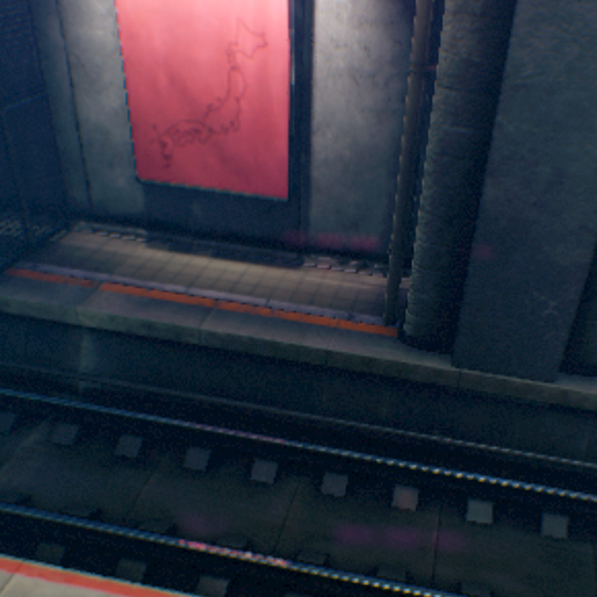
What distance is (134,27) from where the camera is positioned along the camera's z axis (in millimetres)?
10598

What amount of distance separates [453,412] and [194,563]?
14.2ft

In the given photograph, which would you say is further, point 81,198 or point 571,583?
point 81,198

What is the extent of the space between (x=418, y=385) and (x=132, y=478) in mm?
4319

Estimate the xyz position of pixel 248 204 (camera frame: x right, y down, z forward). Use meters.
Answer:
(-0.85, -1.61, 12.21)

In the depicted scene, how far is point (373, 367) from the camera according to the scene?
9774mm

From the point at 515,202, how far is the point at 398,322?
121 inches

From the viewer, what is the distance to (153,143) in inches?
449

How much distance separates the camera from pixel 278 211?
39.7 ft

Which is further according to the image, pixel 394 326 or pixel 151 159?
pixel 151 159

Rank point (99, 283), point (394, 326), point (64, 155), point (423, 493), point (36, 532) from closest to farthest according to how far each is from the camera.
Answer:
point (36, 532)
point (423, 493)
point (394, 326)
point (99, 283)
point (64, 155)

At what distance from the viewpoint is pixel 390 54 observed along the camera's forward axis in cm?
1038

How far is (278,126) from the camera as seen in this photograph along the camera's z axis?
10.7 m

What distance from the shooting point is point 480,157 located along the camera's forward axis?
8369 mm

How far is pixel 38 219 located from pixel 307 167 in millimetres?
5496

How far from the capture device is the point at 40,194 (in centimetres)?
1330

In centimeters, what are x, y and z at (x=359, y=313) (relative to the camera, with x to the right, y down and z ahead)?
(102, 30, 1072)

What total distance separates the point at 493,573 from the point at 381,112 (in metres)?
7.15

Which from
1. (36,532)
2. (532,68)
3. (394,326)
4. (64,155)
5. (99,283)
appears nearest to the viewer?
(532,68)

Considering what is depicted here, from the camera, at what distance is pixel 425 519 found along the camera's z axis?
8455 millimetres

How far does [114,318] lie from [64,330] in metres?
1.01

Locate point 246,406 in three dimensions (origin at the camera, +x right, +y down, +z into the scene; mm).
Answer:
(-779, 1718, 10191)

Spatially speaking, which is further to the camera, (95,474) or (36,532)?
(95,474)
